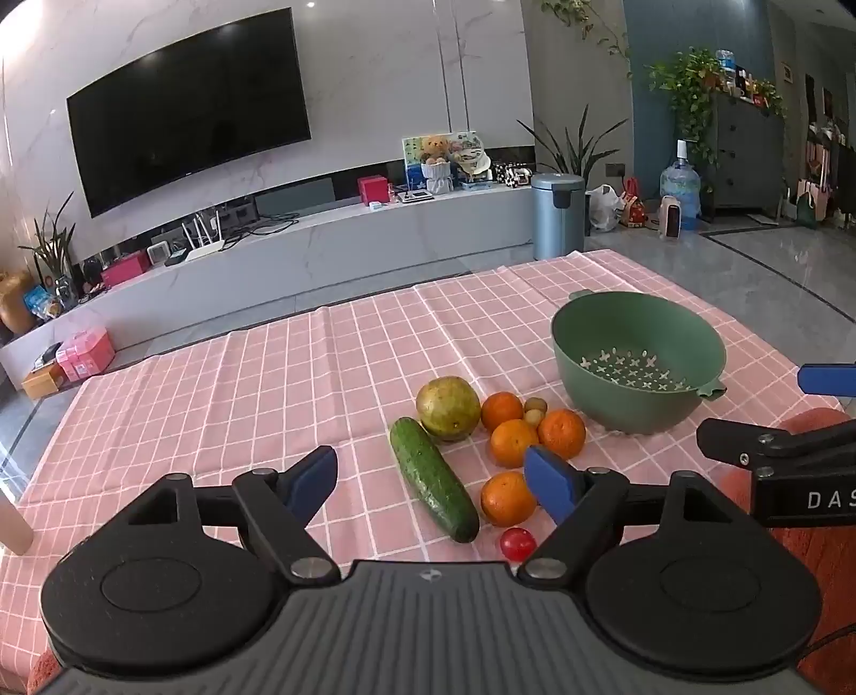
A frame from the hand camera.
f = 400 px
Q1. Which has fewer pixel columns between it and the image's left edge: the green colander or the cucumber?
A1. the cucumber

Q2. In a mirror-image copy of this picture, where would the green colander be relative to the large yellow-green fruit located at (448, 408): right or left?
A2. left

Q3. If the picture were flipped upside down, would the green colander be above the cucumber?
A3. no

